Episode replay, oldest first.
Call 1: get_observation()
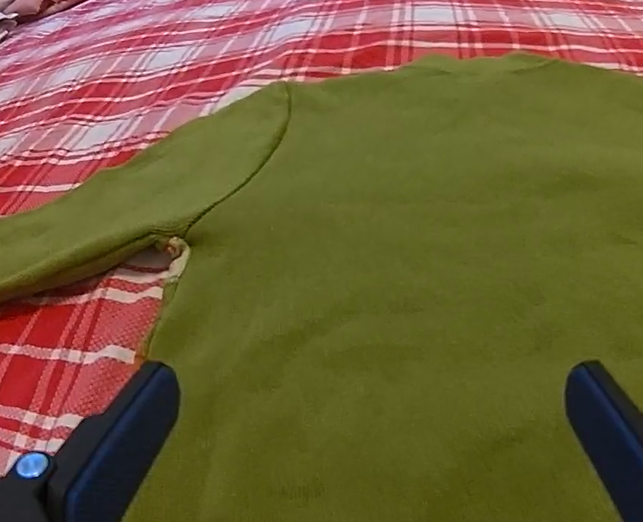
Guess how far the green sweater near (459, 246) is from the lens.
Looks like 22.8 cm.
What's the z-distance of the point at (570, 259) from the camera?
Roughly 21.1 cm.
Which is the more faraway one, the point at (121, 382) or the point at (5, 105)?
Farther: the point at (5, 105)
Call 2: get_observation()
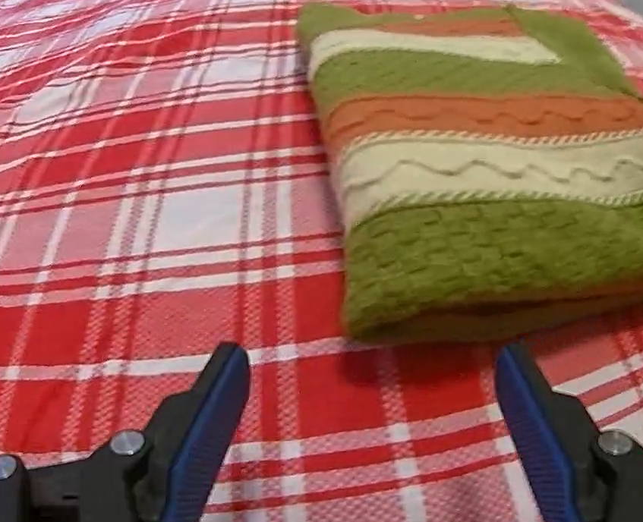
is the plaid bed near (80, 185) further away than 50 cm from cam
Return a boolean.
false
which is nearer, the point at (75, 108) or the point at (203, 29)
The point at (75, 108) is nearer.
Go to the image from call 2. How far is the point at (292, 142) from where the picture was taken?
The depth is 26.1 cm.
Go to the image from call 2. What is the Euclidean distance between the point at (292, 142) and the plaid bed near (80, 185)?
Approximately 12.6 cm.
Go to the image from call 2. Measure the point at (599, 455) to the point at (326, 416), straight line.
I get 10.4 cm.
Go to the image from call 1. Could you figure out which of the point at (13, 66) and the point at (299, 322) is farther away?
The point at (13, 66) is farther.
